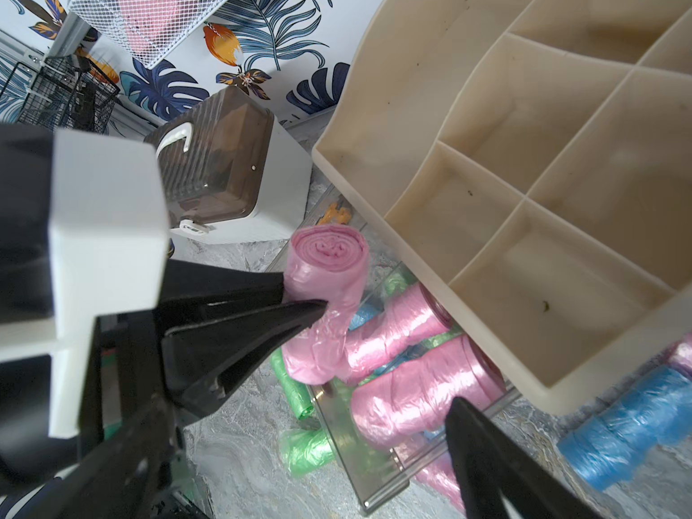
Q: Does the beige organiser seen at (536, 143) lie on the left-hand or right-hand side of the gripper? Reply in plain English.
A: Looks like right.
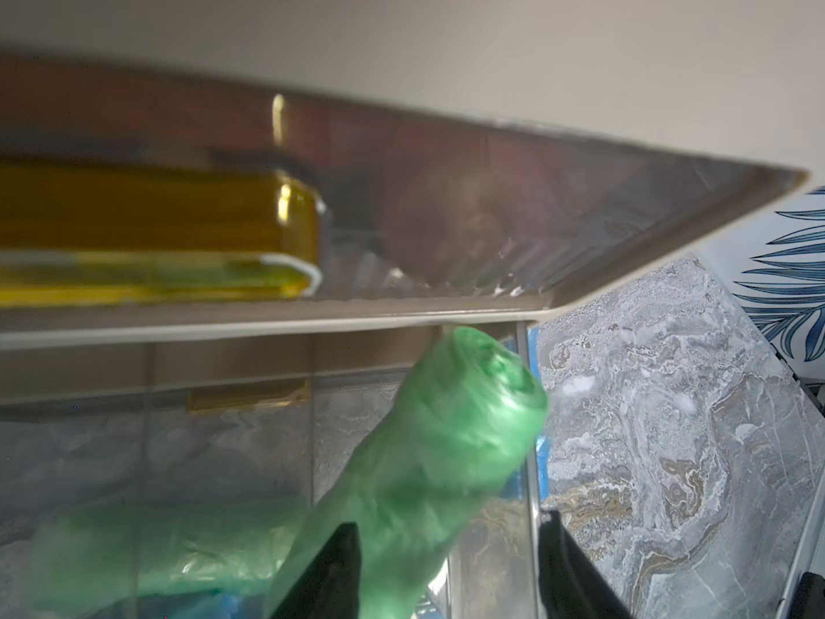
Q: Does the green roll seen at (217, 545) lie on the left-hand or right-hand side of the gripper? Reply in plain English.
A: Looks like left.
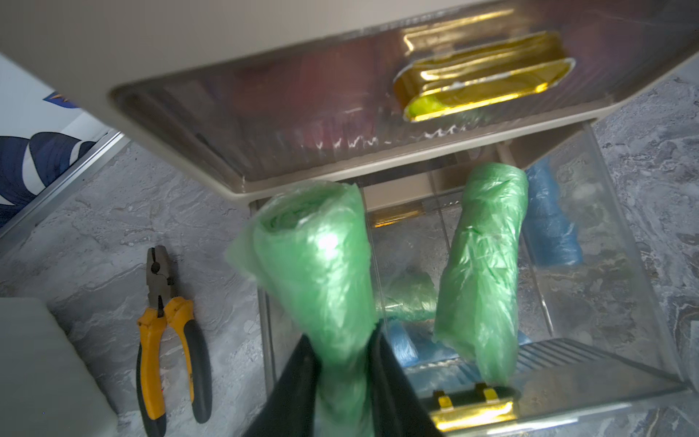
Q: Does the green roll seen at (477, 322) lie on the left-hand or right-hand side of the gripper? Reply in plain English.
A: Looks like right.
